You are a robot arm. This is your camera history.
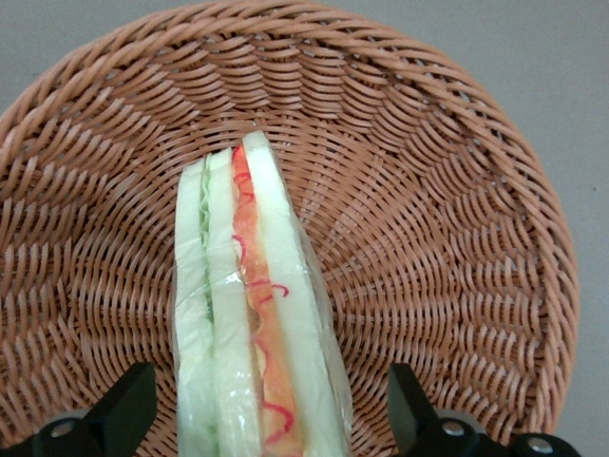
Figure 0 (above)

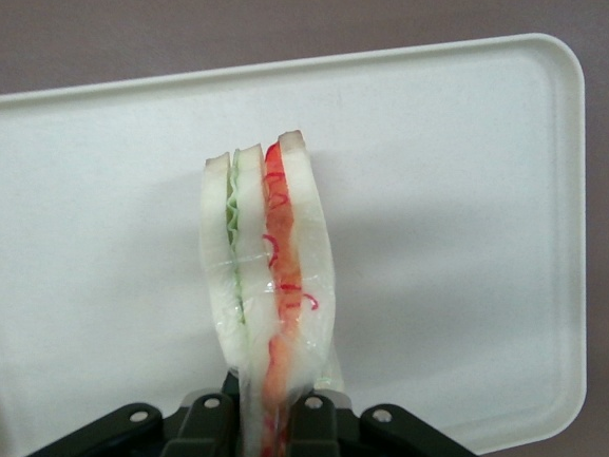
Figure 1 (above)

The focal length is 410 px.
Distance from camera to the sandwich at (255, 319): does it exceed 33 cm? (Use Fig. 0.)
No

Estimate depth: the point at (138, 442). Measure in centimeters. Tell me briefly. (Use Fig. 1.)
10.1 cm.

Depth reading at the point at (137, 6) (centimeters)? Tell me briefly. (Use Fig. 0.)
I'd estimate 22.1 cm.

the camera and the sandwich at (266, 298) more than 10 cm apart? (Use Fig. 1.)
Yes

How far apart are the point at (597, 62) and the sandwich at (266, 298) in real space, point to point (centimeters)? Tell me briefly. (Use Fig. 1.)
About 26.0 cm, straight-line.

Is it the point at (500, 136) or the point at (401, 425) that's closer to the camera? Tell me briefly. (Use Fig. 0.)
The point at (401, 425) is closer.

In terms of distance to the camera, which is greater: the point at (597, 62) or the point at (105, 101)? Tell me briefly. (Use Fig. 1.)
That's the point at (597, 62).

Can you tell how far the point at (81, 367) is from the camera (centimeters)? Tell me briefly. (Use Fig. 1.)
It's about 24.0 cm away.

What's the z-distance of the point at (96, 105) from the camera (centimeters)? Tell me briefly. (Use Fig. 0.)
18.1 cm or so.

